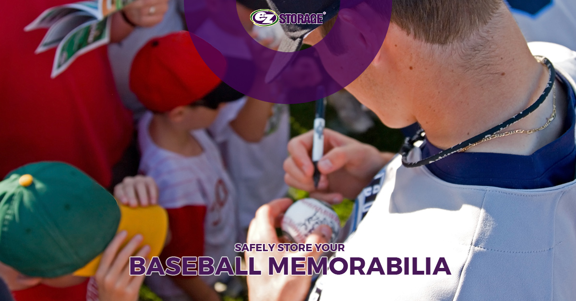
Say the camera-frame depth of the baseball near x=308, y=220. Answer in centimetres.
64.8 centimetres
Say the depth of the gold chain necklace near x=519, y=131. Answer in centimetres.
49.4 centimetres
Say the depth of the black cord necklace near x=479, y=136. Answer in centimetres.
49.3 centimetres
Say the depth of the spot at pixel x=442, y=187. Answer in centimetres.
51.0 centimetres
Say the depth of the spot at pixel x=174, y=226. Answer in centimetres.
79.9 centimetres
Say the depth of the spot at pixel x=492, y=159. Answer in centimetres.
48.6 centimetres
